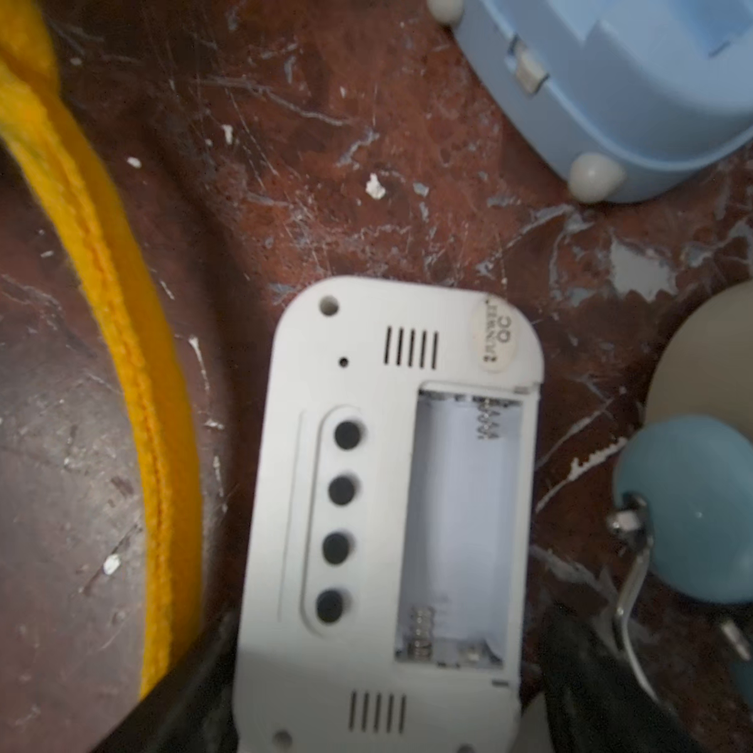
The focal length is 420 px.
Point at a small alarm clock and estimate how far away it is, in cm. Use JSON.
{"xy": [393, 487], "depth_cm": 8.2}
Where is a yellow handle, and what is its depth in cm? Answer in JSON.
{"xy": [148, 367], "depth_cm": 8.2}
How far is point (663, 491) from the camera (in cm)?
8.2
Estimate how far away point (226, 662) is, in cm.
7.9
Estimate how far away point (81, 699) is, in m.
0.103
